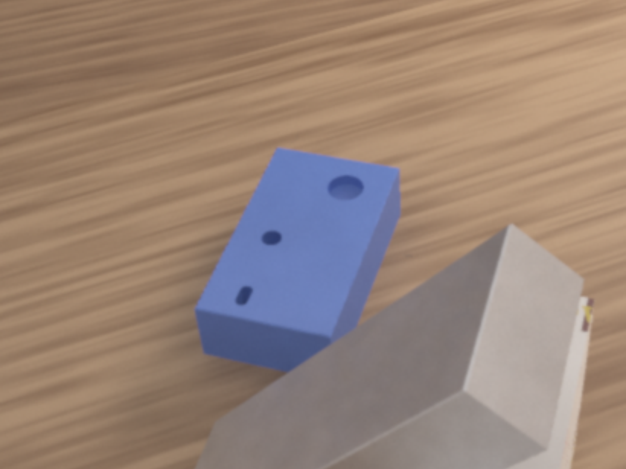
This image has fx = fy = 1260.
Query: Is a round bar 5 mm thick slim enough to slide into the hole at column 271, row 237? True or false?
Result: True
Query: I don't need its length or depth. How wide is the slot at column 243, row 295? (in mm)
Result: 4 mm
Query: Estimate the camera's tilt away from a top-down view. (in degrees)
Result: 44 deg
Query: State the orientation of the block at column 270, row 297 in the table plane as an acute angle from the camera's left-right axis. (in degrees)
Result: 72 deg
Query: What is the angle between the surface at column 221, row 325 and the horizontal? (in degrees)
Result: 90 deg
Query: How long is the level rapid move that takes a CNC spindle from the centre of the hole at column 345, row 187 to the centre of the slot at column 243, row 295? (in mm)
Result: 60 mm
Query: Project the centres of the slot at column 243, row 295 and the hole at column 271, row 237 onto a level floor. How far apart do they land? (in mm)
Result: 27 mm
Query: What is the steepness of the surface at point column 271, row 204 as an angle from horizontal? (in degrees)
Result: 0 deg
